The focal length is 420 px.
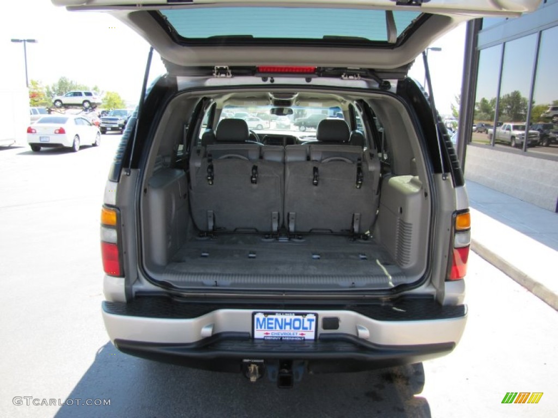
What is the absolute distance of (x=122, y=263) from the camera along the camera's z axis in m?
2.41

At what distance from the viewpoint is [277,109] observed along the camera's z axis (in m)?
4.92

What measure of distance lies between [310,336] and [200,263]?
103 cm

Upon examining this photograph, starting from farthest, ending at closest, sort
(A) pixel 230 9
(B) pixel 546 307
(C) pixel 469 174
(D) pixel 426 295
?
(C) pixel 469 174 > (B) pixel 546 307 > (D) pixel 426 295 > (A) pixel 230 9

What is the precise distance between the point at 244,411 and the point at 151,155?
165 centimetres

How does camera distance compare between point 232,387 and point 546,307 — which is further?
point 546,307

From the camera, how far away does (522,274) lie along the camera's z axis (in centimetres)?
454

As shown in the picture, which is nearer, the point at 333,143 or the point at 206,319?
the point at 206,319

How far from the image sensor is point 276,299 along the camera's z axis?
8.01ft

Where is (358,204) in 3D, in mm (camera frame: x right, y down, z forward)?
(746, -38, 3953)

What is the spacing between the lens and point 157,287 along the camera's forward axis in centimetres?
250

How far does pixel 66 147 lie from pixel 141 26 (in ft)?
59.0

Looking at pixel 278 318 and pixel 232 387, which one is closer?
pixel 278 318

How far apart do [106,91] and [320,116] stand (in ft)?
204

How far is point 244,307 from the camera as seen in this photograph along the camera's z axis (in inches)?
92.1

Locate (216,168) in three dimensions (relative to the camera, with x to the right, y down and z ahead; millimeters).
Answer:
(-575, -371, 3865)

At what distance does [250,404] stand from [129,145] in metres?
1.74

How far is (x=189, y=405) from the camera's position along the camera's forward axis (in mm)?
2613

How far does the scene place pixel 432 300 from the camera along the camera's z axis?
250 cm

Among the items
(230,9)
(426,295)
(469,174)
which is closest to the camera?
(230,9)

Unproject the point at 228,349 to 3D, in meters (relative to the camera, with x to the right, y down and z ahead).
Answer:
(-0.26, 0.73, 2.20)

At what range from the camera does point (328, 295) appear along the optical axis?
2475mm

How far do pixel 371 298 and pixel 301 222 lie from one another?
1647mm
